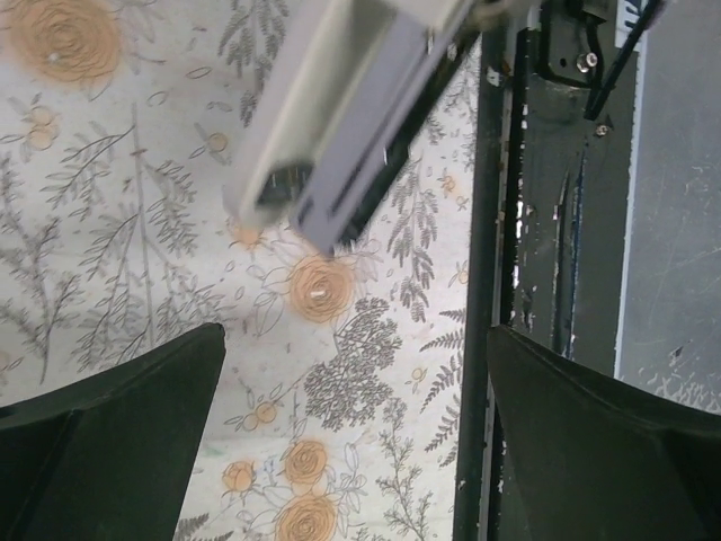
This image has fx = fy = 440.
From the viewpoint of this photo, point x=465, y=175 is 29.7 cm away.
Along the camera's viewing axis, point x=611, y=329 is 37.1 cm out.
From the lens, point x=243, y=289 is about 24.1 cm away.
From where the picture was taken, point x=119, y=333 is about 21.7 cm away.
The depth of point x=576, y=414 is 8.8 cm.
